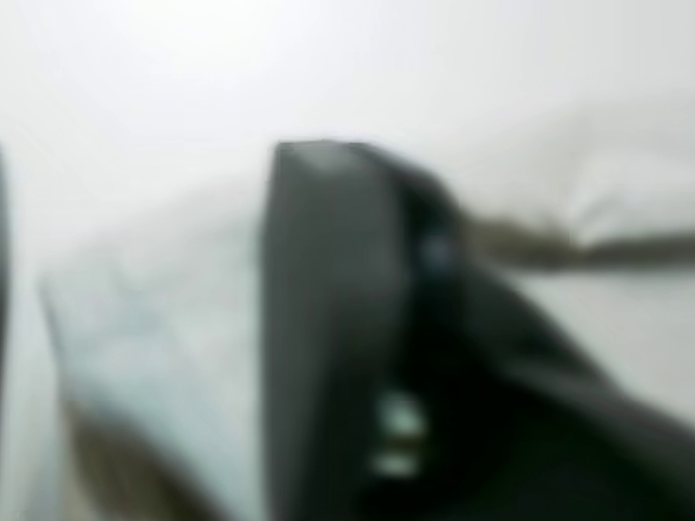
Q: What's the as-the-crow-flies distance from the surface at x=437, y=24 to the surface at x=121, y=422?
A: 88 millimetres
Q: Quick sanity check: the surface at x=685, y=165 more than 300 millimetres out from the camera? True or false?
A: false
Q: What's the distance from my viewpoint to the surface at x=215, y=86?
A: 167 millimetres
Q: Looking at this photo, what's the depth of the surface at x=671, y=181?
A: 155 millimetres
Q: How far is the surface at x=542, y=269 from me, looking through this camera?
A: 155 millimetres
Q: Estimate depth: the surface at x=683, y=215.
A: 155 millimetres
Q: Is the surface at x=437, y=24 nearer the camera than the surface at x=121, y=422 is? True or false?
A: false
